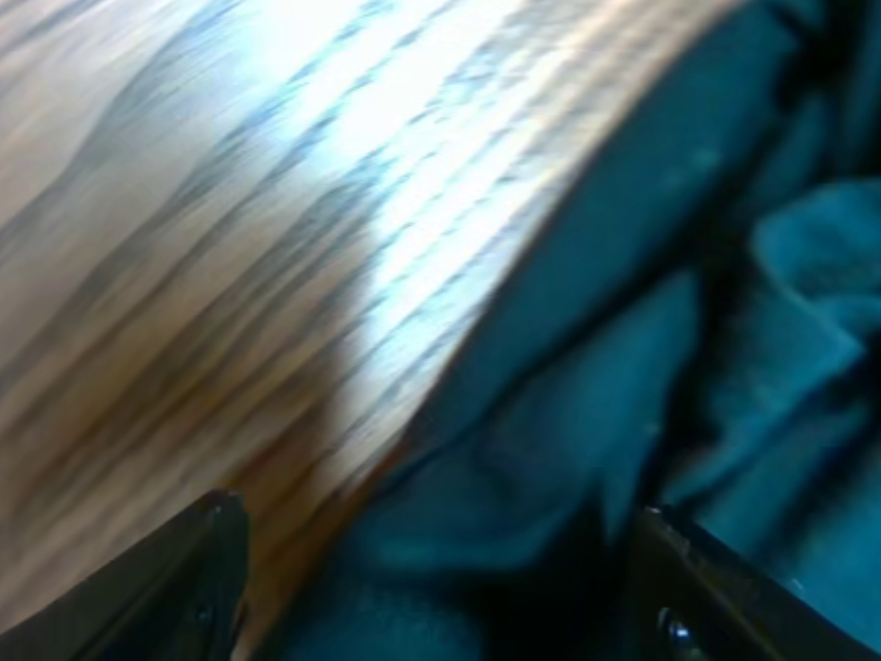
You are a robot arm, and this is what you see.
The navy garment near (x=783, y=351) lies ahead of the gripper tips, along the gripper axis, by 0.035 metres.
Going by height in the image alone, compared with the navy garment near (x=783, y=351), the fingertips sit lower.
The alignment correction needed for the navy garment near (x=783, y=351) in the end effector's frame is 0.063 metres to the right and 0.008 metres up.
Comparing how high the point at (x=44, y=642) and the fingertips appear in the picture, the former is lower.
